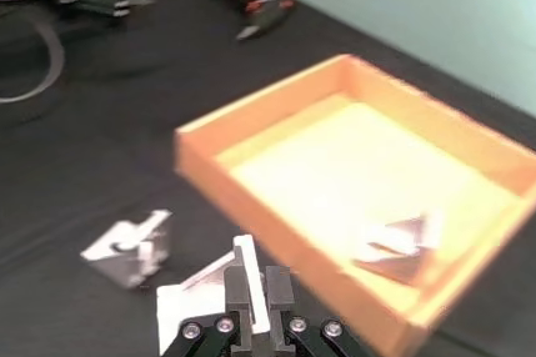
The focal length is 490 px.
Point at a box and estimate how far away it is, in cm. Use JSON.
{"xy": [340, 146], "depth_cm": 41.7}
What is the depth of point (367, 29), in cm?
94.5
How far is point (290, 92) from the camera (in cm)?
43.3
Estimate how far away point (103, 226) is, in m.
0.334
